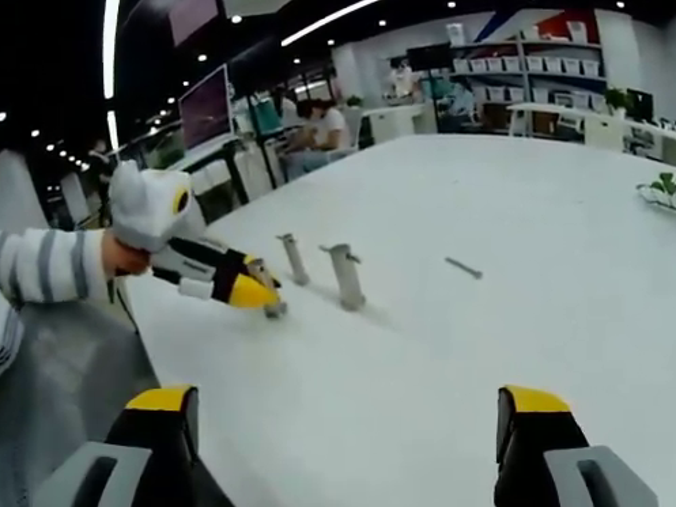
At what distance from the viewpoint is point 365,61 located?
4.976 metres

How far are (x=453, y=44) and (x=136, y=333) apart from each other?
588.7 cm

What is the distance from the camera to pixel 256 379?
226mm

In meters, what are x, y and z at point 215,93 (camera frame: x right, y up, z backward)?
(-0.372, 0.494, -0.727)

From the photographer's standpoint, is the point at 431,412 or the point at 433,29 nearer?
the point at 431,412

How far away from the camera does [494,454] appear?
0.123m

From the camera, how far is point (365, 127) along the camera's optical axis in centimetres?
353.8

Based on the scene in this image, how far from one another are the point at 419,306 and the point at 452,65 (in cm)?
410.4

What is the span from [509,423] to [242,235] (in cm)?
53.2

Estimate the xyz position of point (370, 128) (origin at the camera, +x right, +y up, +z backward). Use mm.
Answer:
(424, 1640, -3515)

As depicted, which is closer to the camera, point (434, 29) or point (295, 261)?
point (295, 261)

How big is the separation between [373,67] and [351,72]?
1.518ft

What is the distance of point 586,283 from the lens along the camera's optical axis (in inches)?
8.36

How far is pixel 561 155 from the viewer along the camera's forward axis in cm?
58.8

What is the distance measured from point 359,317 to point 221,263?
15.0cm

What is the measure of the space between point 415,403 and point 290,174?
227.9 centimetres

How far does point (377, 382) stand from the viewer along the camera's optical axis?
19.9 centimetres

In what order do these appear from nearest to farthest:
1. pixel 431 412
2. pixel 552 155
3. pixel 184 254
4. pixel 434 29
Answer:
pixel 431 412, pixel 184 254, pixel 552 155, pixel 434 29

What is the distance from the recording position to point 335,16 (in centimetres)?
382.4

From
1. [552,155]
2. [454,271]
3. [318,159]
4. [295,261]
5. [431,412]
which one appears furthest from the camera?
[318,159]

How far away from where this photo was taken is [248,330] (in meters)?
0.286

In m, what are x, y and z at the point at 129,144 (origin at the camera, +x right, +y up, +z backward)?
(-3.812, 2.043, -4.009)

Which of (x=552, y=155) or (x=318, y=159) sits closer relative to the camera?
(x=552, y=155)
